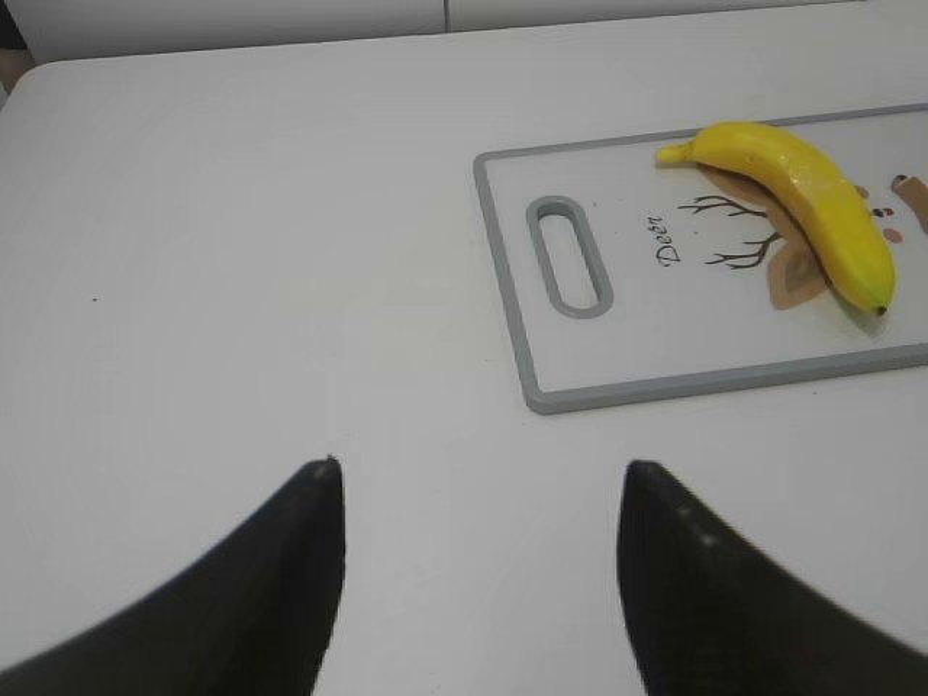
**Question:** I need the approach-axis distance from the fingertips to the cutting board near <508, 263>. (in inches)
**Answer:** 13.6 inches

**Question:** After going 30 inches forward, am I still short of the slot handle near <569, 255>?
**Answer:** no

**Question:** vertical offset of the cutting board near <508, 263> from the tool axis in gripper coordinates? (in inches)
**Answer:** 2.0 inches down

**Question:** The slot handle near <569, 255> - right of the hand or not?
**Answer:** yes

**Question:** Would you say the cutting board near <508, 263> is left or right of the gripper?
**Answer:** right

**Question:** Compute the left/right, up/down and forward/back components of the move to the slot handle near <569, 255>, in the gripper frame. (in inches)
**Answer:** 2.5 inches right, 1.9 inches down, 14.0 inches forward

